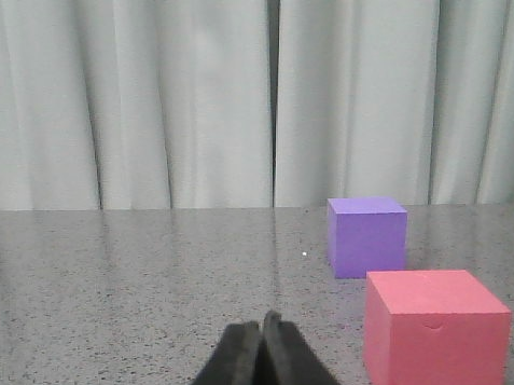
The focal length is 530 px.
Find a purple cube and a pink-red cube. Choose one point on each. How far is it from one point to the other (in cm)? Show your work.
Purple cube: at (367, 227), depth ≈ 45.5 cm
Pink-red cube: at (436, 328), depth ≈ 26.3 cm
Difference across the image ≈ 5.3 cm
Depth difference = 45.5 − 26.3 = 19.2 cm
Distance = √(difference across the image² + depth difference²) = √(5.3² + 19.2²) = 19.9 cm
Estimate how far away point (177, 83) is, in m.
0.69
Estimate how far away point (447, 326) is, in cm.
26.3
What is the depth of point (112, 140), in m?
0.72
